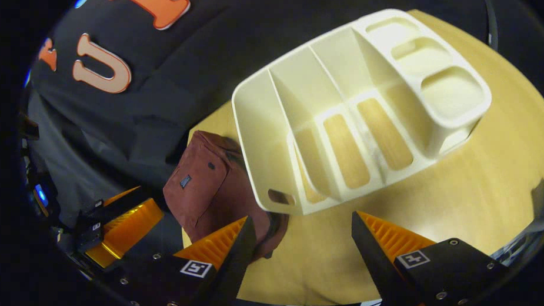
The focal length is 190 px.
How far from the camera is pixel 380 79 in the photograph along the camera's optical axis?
0.858 feet

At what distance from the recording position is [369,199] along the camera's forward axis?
296 mm

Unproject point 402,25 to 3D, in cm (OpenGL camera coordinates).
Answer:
(18.8, 21.5, -16.5)

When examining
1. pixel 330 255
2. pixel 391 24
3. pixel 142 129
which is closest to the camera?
pixel 391 24

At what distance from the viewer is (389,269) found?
0.208 ft

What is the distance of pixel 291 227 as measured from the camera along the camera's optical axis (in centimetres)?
37.4

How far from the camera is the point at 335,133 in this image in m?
0.369

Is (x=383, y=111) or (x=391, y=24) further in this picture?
(x=383, y=111)

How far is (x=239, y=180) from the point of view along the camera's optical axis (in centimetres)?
40.4

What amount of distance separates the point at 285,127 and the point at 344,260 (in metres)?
0.350

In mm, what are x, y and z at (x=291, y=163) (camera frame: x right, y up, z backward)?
(42, -26, -406)

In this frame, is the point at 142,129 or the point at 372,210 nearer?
the point at 372,210

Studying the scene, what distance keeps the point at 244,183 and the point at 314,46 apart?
32.6 cm

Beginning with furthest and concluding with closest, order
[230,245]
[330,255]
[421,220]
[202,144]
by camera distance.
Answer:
[202,144] → [330,255] → [421,220] → [230,245]

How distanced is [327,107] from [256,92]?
0.162 metres

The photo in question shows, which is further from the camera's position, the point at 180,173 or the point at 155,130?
the point at 155,130

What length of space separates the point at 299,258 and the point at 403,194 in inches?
10.22

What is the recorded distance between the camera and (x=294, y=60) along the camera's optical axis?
0.275m

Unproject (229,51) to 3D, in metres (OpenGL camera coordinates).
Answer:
(-0.129, 0.320, -0.453)

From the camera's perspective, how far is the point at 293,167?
0.402 m

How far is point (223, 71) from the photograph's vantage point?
0.522 m

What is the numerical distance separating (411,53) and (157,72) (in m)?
0.619
